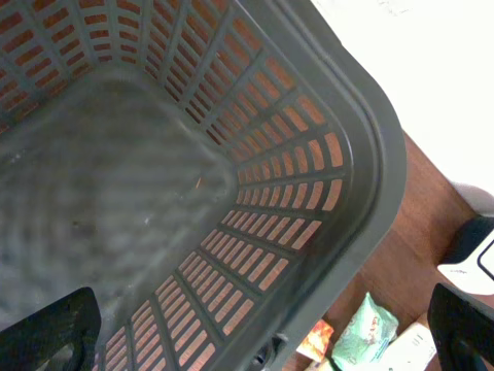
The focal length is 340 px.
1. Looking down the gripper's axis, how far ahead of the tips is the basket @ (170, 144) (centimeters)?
About 32.7 cm.
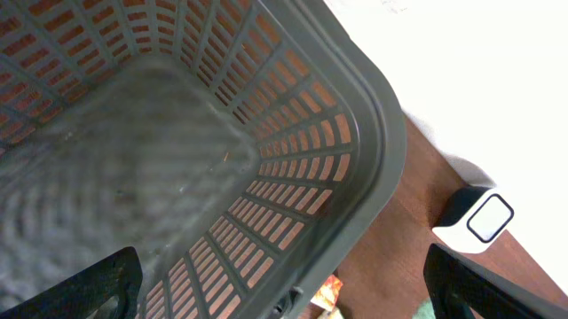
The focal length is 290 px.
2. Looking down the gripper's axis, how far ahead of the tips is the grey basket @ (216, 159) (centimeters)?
About 30.7 cm.
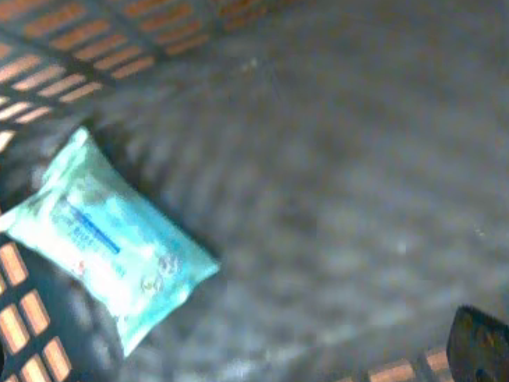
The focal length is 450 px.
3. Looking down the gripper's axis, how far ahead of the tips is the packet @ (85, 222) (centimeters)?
About 16.1 cm.
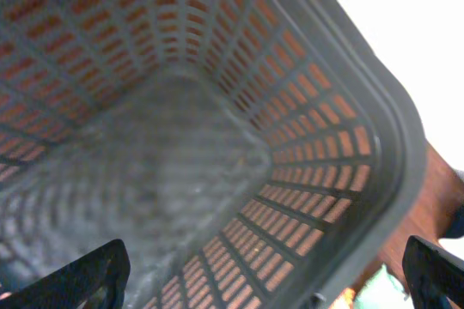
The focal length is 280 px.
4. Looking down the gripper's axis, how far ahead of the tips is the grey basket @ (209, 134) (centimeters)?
About 32.3 cm.
